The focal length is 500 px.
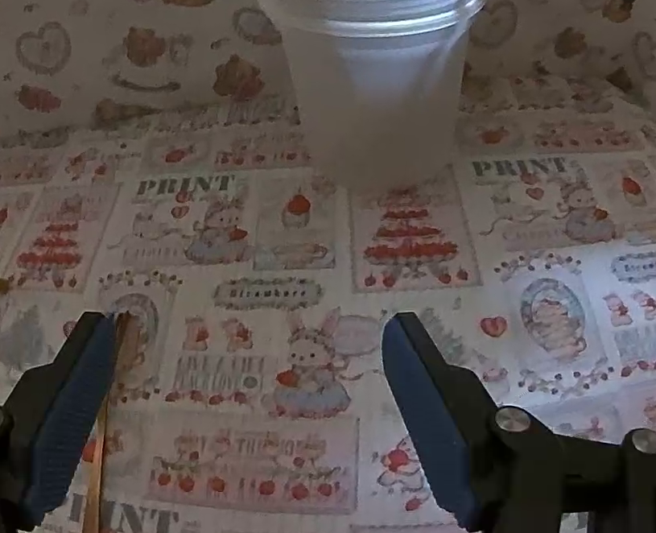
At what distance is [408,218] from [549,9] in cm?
16.0

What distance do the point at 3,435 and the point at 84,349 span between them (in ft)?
0.096

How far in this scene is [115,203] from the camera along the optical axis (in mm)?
242

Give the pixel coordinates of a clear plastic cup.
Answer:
(372,74)

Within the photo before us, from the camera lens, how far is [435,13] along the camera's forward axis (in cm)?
15.5

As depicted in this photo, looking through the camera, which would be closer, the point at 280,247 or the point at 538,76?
the point at 280,247

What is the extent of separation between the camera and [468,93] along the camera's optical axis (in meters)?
0.277

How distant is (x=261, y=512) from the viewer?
15.0cm

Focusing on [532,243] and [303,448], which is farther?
[532,243]

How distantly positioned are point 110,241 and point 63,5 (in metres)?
0.136

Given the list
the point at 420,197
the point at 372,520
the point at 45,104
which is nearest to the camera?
the point at 372,520

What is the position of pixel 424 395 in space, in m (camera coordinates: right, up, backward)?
(0.020, -0.026, -0.095)

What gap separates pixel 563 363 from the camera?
0.174 meters

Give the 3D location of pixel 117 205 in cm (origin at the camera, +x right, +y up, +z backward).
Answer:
(-11.0, 3.0, -24.1)

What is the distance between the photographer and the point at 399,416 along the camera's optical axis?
0.552 feet

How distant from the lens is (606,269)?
196 millimetres

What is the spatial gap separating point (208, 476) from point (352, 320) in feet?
0.262

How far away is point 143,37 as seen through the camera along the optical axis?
239mm
